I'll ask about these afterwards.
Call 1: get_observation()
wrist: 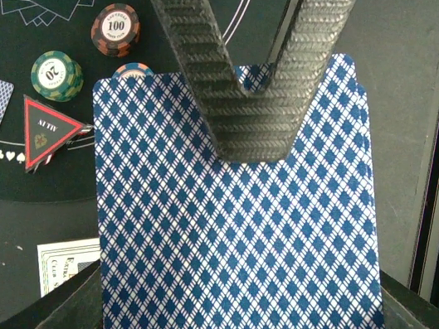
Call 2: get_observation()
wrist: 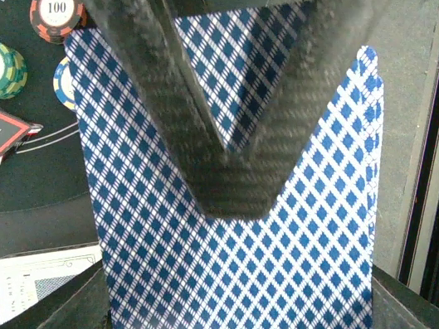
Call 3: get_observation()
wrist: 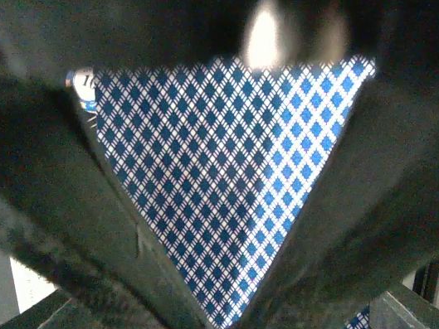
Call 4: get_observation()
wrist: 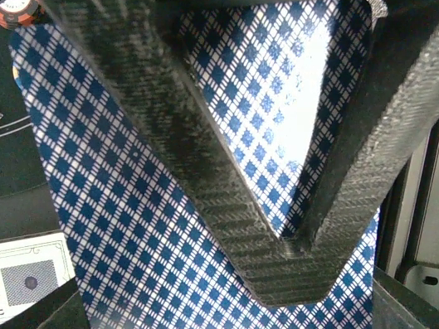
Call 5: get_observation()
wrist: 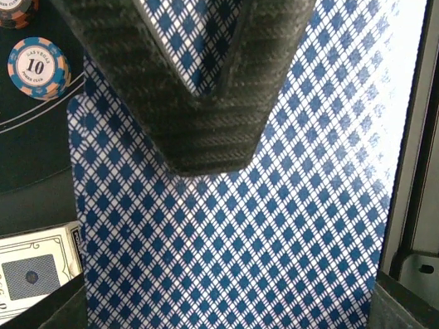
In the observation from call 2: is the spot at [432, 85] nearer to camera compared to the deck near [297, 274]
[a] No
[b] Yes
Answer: [a] No
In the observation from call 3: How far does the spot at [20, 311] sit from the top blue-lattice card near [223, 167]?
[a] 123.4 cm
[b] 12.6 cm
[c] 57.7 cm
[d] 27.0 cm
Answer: [d] 27.0 cm
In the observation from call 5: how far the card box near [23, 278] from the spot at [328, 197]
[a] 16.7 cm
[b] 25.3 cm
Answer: [b] 25.3 cm
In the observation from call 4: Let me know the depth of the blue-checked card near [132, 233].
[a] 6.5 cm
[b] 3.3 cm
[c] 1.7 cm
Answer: [a] 6.5 cm
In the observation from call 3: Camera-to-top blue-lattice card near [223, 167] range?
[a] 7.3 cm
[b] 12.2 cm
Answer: [a] 7.3 cm
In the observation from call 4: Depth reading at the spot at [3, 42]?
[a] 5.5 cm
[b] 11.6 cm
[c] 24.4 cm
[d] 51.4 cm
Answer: [c] 24.4 cm
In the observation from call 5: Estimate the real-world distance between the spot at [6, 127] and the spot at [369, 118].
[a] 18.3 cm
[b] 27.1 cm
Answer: [b] 27.1 cm
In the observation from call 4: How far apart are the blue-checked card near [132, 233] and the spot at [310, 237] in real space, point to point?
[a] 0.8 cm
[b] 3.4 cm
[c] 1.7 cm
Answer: [b] 3.4 cm
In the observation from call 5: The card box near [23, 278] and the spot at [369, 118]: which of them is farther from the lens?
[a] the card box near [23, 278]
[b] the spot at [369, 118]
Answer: [a] the card box near [23, 278]
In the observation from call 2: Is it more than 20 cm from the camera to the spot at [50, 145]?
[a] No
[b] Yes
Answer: [b] Yes
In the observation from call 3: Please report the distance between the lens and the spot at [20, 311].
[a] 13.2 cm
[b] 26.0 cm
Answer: [b] 26.0 cm
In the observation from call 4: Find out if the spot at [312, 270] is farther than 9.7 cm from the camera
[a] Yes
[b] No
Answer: [b] No
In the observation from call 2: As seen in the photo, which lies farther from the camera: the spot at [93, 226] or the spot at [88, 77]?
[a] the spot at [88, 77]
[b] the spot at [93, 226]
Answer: [b] the spot at [93, 226]
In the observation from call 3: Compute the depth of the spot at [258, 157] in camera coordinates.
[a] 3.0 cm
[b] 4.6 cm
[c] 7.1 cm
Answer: [c] 7.1 cm
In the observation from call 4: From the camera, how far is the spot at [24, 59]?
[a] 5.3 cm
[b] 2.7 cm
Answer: [a] 5.3 cm
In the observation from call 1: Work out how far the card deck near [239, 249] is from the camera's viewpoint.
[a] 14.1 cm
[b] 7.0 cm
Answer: [b] 7.0 cm
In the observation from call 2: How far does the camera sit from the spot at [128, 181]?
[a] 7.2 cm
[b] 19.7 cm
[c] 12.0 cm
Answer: [a] 7.2 cm
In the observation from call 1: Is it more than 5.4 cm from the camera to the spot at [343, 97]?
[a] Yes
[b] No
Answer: [a] Yes
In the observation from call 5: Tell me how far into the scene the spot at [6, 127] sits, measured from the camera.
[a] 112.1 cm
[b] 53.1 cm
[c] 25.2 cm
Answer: [c] 25.2 cm
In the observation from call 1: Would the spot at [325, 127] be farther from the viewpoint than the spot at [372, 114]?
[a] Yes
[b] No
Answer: [b] No
